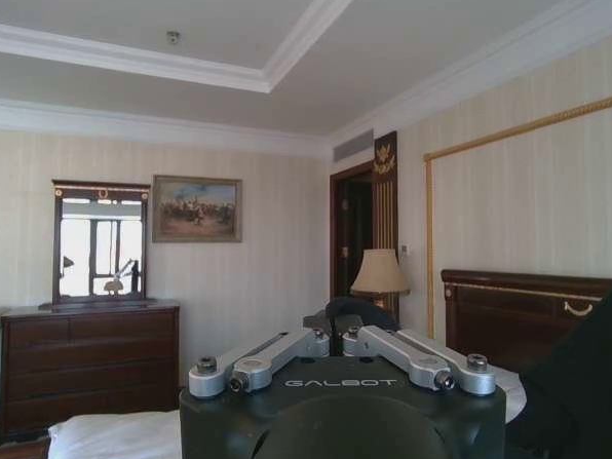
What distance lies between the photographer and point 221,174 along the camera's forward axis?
3.792 meters

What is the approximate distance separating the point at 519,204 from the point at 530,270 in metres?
0.354

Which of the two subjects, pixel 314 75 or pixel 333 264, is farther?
pixel 333 264

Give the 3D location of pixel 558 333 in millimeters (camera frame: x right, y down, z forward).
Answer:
(1197, 493, 1904)

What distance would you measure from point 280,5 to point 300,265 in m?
2.504

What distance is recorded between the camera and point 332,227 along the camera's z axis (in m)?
4.109

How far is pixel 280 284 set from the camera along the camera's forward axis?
398.2 centimetres

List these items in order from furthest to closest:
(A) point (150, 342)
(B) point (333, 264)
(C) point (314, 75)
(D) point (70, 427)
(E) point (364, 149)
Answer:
(B) point (333, 264)
(E) point (364, 149)
(A) point (150, 342)
(C) point (314, 75)
(D) point (70, 427)

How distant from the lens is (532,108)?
2.099m

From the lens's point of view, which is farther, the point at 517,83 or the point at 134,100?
the point at 134,100

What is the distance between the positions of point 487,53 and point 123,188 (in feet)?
9.395

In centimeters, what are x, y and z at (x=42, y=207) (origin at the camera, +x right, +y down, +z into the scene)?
(-209.9, -17.2, 320.1)

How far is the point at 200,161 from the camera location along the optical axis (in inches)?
146.50

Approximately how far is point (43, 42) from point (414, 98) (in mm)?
2429

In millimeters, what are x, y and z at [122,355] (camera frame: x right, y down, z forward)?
(-1349, 931, 2963)

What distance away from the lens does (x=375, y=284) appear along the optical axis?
280.1 cm

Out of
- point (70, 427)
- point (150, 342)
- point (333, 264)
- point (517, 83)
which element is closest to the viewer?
point (70, 427)

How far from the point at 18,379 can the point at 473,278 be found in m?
3.023

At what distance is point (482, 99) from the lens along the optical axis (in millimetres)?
2401

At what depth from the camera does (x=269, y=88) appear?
2944mm

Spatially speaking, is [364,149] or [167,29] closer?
[167,29]

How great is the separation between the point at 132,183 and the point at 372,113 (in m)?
2.113

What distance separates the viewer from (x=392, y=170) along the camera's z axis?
318.6cm
